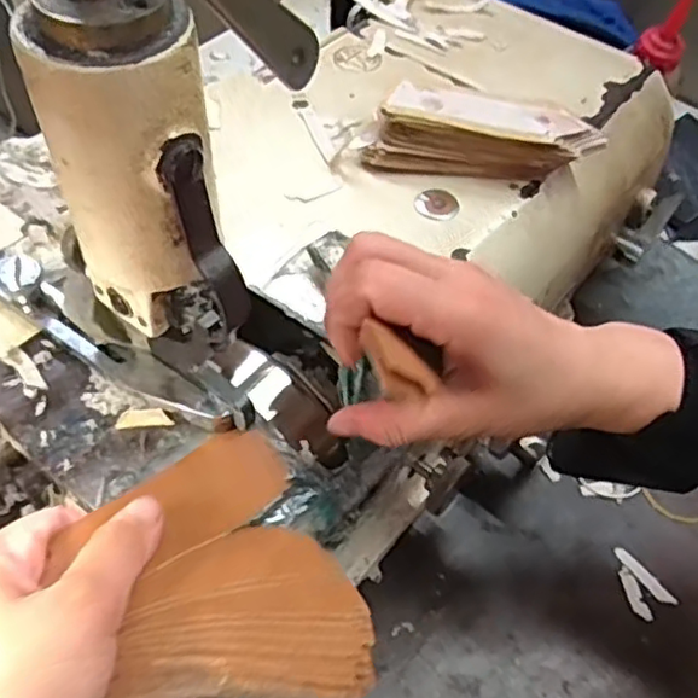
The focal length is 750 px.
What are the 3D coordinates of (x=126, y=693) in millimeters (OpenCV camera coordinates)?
(-70, 109, 232)

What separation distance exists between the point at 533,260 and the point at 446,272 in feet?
0.482

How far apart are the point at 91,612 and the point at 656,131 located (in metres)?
0.458

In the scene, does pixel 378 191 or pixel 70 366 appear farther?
pixel 378 191

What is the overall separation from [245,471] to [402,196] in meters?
0.187

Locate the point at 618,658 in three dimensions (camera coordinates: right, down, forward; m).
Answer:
(0.148, 0.170, 0.405)

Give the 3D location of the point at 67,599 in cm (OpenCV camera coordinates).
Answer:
(-8.4, 7.5, 22.1)

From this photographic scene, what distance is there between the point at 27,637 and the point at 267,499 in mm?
121

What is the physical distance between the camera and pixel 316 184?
0.417 meters

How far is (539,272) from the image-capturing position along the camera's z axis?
43.6cm

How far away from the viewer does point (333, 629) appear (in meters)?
0.256

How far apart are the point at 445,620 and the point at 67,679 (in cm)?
25.4

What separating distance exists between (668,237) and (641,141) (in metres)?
0.123

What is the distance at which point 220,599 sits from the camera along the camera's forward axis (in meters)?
0.252

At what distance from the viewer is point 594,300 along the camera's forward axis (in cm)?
55.2

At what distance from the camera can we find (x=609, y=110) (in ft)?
1.566

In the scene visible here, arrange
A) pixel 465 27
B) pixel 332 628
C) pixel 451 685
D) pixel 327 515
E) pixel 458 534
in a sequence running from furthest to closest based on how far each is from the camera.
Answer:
pixel 465 27 > pixel 458 534 > pixel 451 685 > pixel 327 515 > pixel 332 628

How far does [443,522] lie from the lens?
1.480 ft

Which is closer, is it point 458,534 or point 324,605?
point 324,605

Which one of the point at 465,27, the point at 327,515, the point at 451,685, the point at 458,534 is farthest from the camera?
the point at 465,27

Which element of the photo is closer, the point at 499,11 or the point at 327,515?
the point at 327,515

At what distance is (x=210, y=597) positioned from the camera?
0.827 ft

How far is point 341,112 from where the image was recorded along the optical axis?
45.3 centimetres
